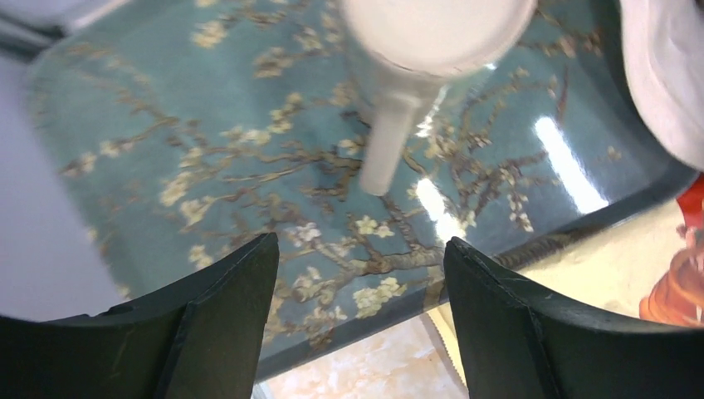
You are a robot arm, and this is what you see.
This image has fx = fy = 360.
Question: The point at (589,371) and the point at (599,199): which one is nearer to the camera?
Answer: Going with the point at (589,371).

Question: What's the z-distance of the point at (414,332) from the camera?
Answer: 292 millimetres.

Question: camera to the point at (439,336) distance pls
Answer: The point at (439,336) sits about 290 millimetres away.

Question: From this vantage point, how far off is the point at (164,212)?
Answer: Estimated at 293 millimetres.

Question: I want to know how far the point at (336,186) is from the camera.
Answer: That's 280 millimetres.

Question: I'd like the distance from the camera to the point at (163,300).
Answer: Somewhere near 81 millimetres.

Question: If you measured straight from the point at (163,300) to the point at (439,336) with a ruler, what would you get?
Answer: The distance is about 252 millimetres.

